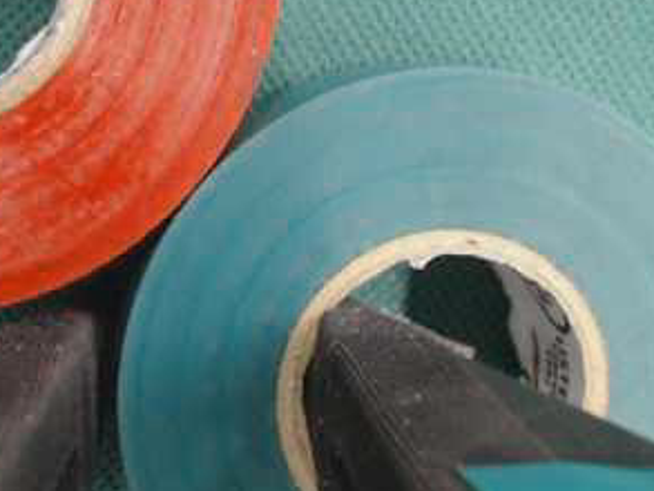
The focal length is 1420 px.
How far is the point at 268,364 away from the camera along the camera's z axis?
5.69 inches

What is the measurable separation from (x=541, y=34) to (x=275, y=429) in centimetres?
5.6

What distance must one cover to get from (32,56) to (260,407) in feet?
0.138

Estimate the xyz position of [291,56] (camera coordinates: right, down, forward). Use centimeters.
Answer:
(-0.4, -2.1, 15.9)

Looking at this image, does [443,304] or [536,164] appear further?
[443,304]

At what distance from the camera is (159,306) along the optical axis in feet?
0.463

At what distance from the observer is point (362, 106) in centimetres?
14.2

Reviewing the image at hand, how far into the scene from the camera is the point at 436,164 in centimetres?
14.4

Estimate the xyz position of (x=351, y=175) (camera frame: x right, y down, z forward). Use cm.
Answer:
(0.2, -0.7, 14.3)

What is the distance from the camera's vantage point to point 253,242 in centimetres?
14.2

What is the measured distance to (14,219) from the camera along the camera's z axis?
0.138 metres

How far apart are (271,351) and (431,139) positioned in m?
0.027

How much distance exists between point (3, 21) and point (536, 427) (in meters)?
0.074

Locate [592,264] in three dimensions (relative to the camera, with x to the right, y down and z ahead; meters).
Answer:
(0.027, 0.002, 0.149)

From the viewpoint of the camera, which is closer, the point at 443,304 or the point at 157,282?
the point at 157,282

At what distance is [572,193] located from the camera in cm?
14.8

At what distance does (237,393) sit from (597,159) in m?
0.043

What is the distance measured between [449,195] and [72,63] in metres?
0.040

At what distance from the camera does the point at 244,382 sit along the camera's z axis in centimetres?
14.4

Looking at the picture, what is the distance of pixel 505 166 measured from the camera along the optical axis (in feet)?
0.478
